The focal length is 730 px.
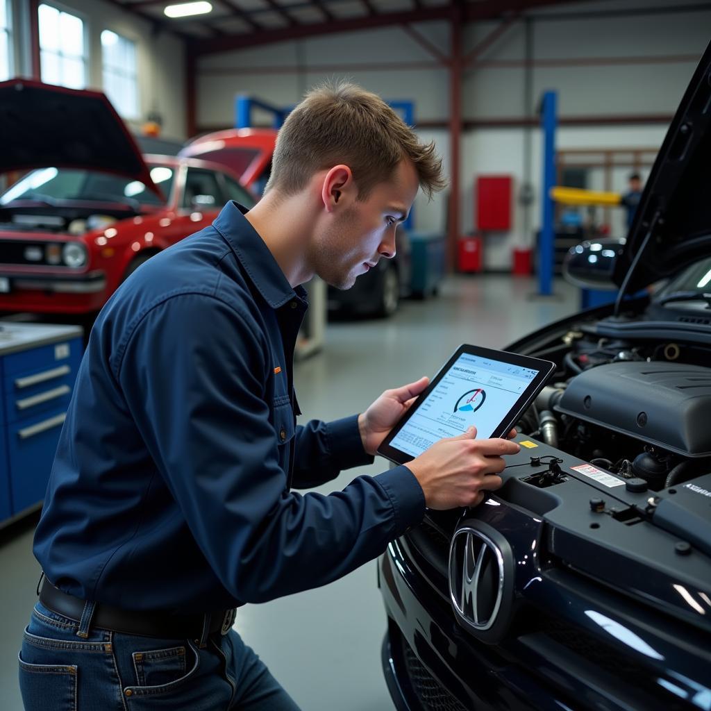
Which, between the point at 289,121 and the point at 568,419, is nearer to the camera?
the point at 289,121

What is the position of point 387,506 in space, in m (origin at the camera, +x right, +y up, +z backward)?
(0.05, -0.22, -1.06)

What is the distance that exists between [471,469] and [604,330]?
3.81 feet

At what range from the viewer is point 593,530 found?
1019 millimetres

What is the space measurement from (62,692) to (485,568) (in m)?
0.69

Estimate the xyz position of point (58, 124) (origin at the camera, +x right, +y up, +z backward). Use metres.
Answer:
(-1.54, 1.20, -3.77)

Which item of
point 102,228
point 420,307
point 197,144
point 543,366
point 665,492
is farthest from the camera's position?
point 420,307

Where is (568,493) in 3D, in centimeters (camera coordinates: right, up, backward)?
(34, -22, -115)

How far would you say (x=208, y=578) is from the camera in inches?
43.6

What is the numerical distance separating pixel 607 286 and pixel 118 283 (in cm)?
326

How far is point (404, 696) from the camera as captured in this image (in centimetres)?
145

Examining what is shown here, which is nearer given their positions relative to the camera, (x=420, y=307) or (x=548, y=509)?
(x=548, y=509)

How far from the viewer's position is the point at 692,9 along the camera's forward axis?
14.3 meters

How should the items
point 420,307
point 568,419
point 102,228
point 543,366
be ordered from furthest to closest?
point 420,307
point 102,228
point 568,419
point 543,366

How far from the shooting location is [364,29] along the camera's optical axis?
1565cm

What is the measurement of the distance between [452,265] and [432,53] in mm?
4510

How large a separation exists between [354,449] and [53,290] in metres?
3.54

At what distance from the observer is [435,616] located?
4.03 ft

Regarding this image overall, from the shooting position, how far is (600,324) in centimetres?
214

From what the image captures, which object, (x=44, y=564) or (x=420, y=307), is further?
(x=420, y=307)

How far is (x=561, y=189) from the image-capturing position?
8.66m

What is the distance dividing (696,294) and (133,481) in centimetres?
167

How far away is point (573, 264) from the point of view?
264cm
